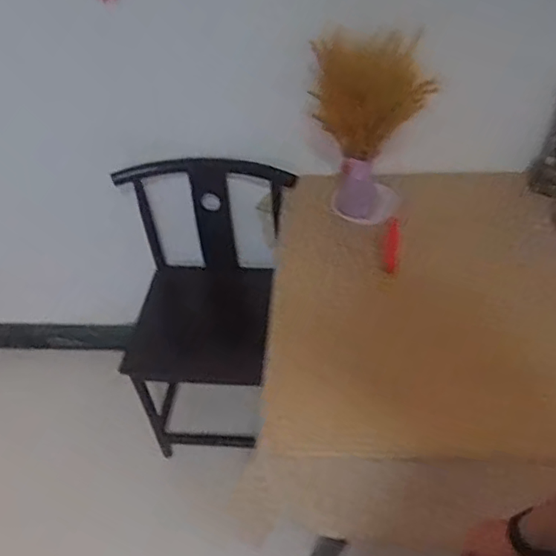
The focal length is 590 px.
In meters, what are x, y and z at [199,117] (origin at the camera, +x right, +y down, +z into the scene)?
(-0.201, -0.410, 1.496)

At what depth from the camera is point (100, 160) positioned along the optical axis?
1650mm

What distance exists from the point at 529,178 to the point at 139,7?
0.988 metres

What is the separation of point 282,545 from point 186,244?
87.2 cm

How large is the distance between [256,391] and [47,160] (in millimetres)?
880

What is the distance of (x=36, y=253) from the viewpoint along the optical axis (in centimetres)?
184.9

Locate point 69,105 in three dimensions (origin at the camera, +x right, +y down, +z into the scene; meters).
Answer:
(-0.551, -0.454, 1.545)

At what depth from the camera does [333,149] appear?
56.27 inches

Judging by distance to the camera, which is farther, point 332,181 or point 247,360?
point 247,360

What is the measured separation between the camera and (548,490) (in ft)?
3.105

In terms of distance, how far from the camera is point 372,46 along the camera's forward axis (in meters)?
1.054

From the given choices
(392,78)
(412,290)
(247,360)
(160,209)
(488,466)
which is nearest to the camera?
(488,466)

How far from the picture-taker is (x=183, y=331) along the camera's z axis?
190.4cm

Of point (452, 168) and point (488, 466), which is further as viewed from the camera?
point (452, 168)

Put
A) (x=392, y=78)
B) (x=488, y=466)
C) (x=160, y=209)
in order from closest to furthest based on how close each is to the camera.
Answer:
1. (x=488, y=466)
2. (x=392, y=78)
3. (x=160, y=209)

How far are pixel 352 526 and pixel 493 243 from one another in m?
0.749

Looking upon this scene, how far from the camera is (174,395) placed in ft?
5.231

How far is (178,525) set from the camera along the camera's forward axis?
1.650 meters

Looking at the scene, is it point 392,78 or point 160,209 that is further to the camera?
point 160,209

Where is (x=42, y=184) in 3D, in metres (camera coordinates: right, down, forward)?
(-0.687, -0.273, 1.710)

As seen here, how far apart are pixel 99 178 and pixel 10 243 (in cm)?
39.2

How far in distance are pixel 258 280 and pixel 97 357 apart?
2.338 feet

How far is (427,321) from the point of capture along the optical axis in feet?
4.554
